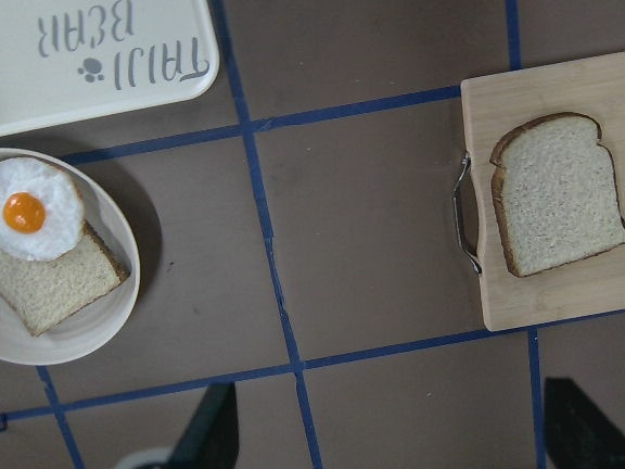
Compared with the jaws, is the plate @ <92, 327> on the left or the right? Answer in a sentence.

With respect to the fingers, the plate @ <92, 327> is located on the left.

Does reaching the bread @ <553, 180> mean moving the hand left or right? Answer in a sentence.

To bring the tool in line with the bread @ <553, 180>, nudge it right.

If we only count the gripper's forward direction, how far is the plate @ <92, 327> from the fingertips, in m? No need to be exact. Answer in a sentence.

The forward distance from the fingertips along the approach axis to the plate @ <92, 327> is 0.30 meters.

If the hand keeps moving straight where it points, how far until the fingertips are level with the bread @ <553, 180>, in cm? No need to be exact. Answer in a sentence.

In the gripper's forward direction, the gap from the tips to the bread @ <553, 180> measures 28 centimeters.

